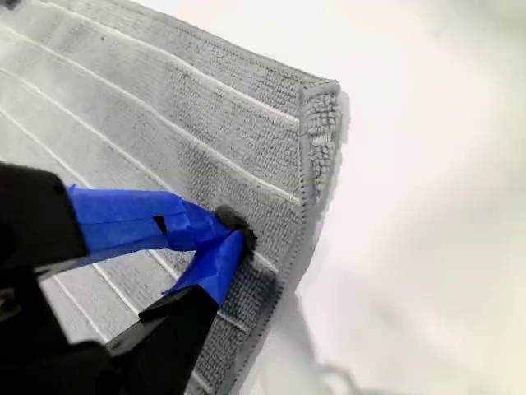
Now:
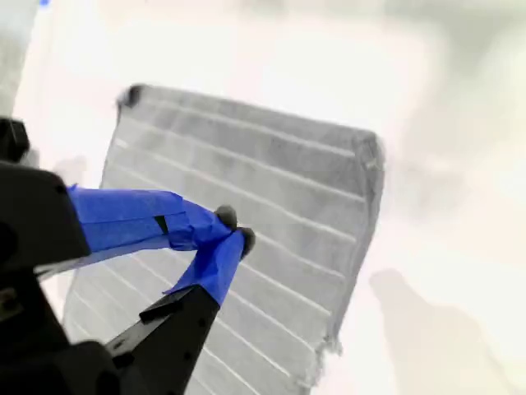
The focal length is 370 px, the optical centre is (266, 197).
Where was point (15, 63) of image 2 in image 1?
out of view
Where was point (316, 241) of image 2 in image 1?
hidden
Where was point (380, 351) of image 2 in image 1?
out of view
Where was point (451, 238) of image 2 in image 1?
out of view
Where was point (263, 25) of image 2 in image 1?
out of view
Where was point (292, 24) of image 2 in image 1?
out of view
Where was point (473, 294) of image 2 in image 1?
out of view
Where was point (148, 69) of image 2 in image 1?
out of view
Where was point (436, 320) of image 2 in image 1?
out of view
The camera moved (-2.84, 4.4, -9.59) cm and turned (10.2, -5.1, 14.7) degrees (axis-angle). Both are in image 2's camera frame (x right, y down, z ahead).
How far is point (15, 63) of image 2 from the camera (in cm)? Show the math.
Match in image 1: out of view, so can't triangulate
Estimated depth ≈ 63.5 cm
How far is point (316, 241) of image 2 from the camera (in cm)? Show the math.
Match in image 1: hidden, so can't triangulate
Estimated depth ≈ 22.5 cm
